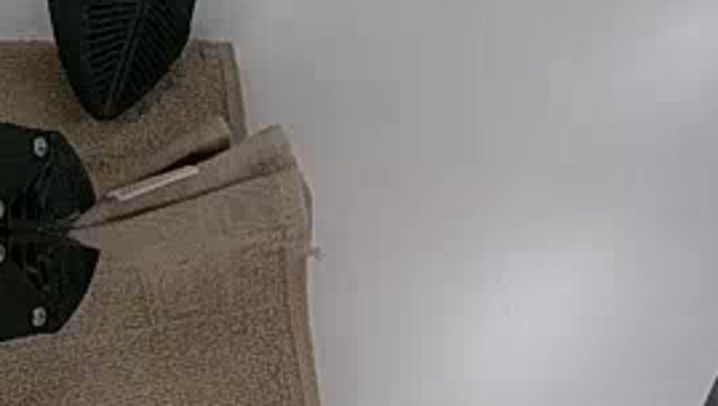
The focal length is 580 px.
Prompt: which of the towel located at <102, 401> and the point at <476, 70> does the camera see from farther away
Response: point at <476, 70>

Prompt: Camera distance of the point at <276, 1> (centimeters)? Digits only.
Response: 32.7

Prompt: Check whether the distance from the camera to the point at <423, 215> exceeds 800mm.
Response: no

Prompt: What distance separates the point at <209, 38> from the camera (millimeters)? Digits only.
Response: 303

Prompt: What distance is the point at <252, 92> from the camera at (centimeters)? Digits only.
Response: 31.0

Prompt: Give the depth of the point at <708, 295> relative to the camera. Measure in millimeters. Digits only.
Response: 478

